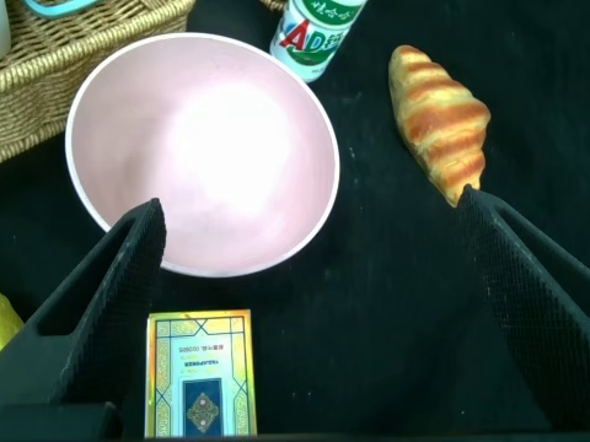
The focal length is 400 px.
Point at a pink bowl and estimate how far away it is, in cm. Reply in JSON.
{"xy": [200, 133], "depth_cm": 27.9}
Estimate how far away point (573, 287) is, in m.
0.08
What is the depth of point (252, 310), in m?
0.26
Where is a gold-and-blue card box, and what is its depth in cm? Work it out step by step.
Pixel: (200, 364)
Opposite edges: (146, 375), (252, 373)
Size in the image = sqrt((252 - 146)**2 + (375 - 373)**2) = 106 px
Physical size ~ 5.9 cm
Depth = focal length * physical size / size in the image = 400 * 5.9 / 106 = 22.3 cm
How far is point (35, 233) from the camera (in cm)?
23.8
